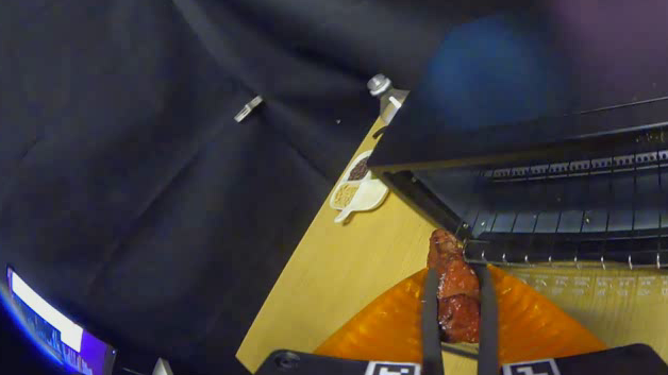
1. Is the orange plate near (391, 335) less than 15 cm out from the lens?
Yes
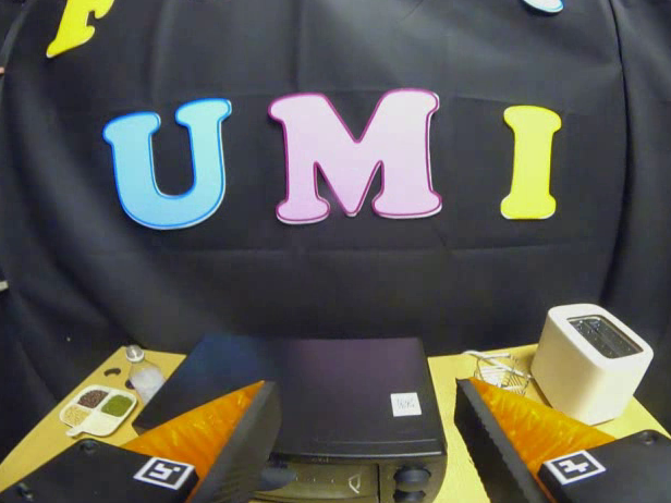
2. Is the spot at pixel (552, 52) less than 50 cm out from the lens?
No
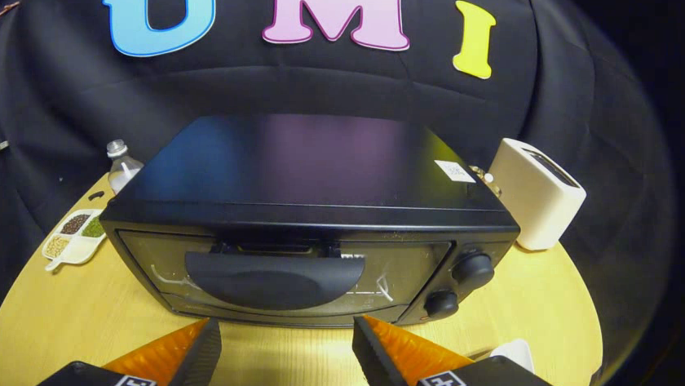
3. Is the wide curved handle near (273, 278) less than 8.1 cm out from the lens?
No
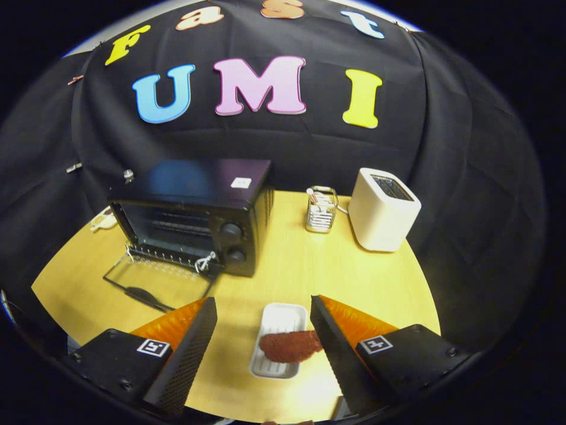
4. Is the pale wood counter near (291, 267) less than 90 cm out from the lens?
Yes
